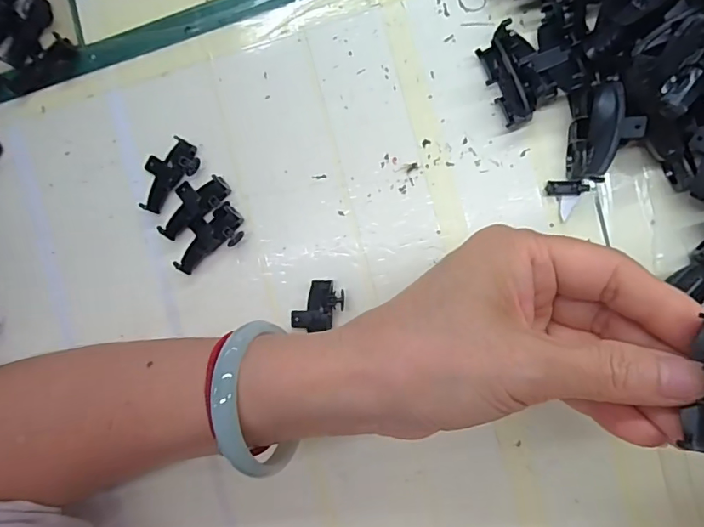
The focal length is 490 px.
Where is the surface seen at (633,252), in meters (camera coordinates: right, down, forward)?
(0.130, -0.005, 0.226)

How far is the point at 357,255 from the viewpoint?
0.246 m

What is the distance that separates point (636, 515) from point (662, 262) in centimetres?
11.7

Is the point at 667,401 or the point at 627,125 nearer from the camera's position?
the point at 667,401

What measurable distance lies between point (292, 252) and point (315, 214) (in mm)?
23

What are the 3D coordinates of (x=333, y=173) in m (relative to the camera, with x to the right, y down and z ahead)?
(-0.009, -0.046, 0.248)

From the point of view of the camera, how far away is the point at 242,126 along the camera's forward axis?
0.256 meters

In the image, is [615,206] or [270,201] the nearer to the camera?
[615,206]

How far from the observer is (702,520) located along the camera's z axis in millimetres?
220

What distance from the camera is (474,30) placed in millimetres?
237

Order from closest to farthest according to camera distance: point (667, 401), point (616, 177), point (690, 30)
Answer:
point (667, 401), point (690, 30), point (616, 177)

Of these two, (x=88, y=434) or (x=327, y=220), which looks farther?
(x=327, y=220)

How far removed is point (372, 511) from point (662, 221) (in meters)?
0.194

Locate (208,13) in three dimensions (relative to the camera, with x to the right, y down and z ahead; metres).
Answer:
(-0.076, -0.133, 0.260)

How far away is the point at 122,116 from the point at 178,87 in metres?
0.035

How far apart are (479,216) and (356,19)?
0.117m

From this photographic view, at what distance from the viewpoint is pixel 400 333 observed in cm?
16.0

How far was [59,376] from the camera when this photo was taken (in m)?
0.194

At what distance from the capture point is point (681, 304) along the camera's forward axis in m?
0.159

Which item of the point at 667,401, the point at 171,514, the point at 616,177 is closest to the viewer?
the point at 667,401

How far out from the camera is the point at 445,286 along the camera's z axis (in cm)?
16.7

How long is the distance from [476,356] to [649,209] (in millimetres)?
133

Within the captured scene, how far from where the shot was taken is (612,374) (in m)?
0.152
